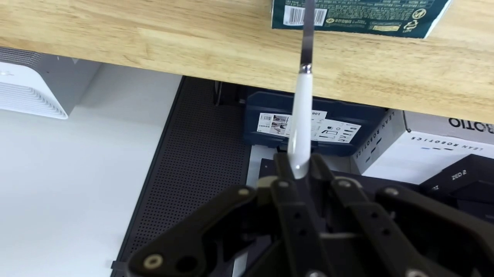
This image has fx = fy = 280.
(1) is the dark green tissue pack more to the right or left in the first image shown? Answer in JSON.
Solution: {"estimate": "right"}
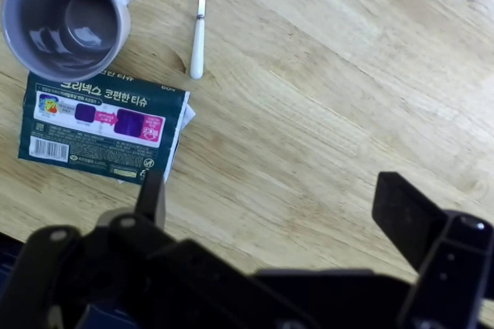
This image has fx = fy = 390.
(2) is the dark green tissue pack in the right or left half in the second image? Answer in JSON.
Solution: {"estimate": "left"}
